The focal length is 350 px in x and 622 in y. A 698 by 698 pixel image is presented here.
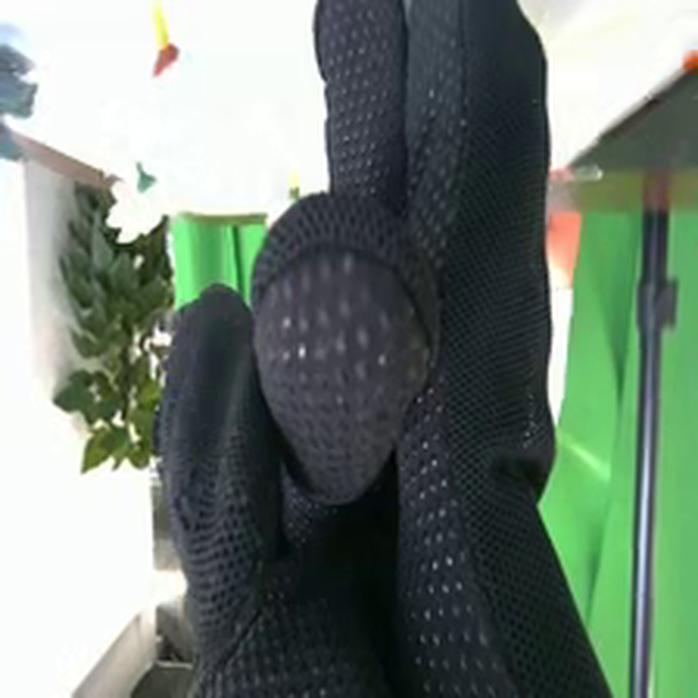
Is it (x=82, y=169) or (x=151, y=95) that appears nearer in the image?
(x=151, y=95)

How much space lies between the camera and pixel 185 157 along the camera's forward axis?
0.617 feet

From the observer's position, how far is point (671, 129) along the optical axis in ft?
0.570

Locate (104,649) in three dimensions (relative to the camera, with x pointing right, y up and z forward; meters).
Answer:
(-1.743, -1.199, 2.449)

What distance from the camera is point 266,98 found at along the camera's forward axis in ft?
0.469

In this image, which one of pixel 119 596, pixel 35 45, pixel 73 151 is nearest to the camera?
pixel 35 45

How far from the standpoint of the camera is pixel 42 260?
69.38 inches

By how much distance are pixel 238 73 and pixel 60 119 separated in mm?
90

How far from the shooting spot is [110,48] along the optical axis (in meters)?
0.116

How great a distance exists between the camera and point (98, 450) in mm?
2079

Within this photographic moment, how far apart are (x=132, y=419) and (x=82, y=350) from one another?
1.197 feet

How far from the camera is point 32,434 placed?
1797mm

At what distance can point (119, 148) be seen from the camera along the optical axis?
0.176 meters

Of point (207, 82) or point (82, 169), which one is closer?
point (207, 82)

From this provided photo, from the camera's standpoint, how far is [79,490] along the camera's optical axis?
2.094 meters

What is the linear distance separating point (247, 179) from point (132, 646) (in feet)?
10.854

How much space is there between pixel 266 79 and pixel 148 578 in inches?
129.21

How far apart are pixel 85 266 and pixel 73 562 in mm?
1017

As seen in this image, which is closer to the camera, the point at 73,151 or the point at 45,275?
the point at 73,151

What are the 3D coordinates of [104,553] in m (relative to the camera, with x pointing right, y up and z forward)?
(-1.657, -0.777, 2.328)

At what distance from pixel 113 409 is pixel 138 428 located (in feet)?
0.563

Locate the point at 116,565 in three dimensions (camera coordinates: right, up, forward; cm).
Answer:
(-165.2, -86.5, 244.5)

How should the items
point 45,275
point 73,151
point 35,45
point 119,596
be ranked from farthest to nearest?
point 119,596 > point 45,275 > point 73,151 > point 35,45
